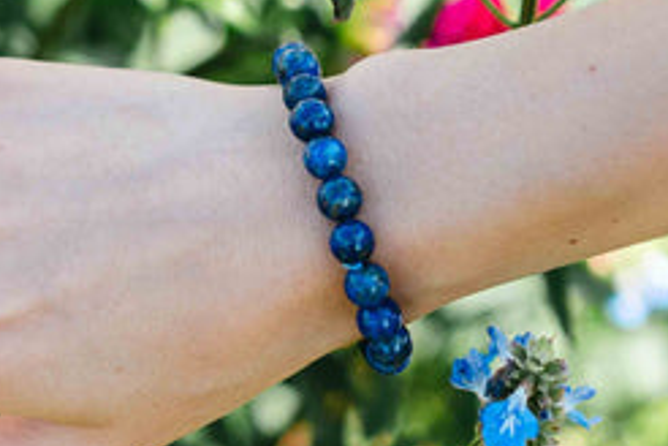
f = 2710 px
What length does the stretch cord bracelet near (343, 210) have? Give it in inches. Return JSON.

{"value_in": 2.6}

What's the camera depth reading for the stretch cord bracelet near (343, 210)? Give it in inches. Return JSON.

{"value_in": 20.0}

